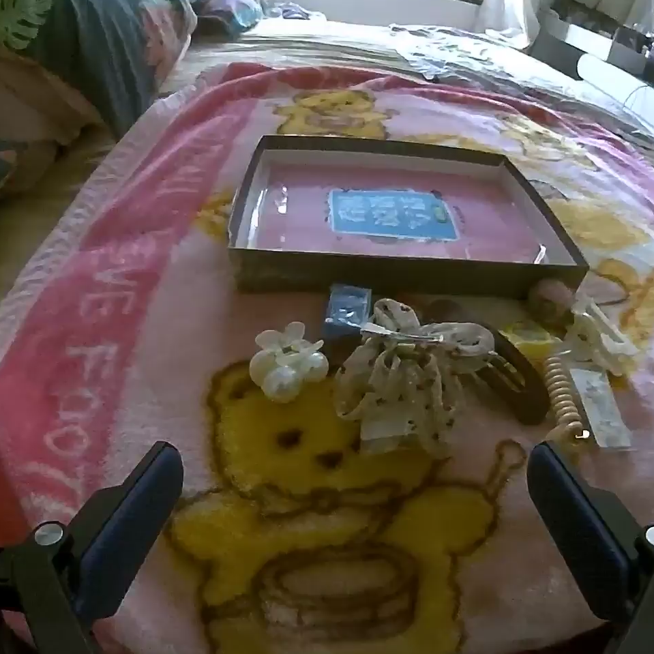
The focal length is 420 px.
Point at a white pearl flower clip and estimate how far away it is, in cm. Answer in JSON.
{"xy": [286, 361], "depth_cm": 24.0}
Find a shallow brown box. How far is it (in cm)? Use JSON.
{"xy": [400, 216], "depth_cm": 40.0}
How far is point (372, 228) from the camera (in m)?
0.38
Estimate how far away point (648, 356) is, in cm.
31.5
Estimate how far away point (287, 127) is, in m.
0.54
